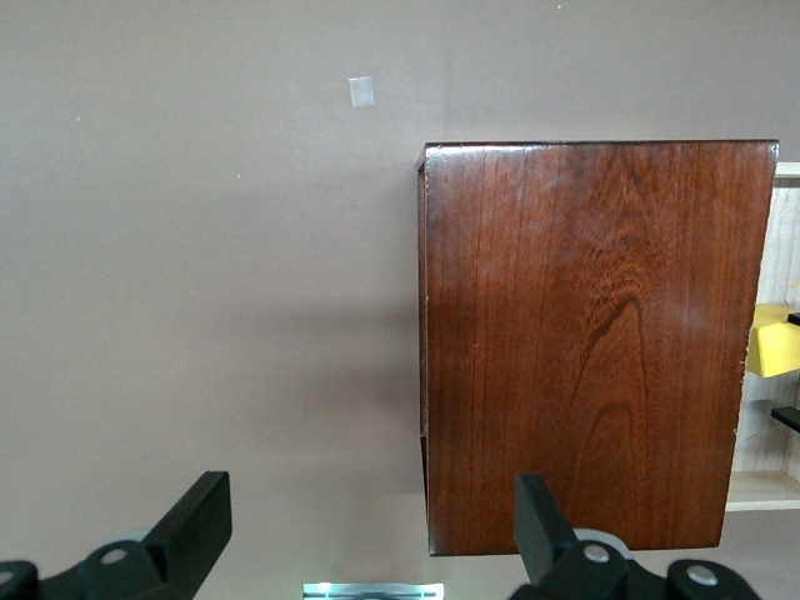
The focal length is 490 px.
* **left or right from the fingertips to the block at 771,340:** right
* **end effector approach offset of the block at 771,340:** 26 cm
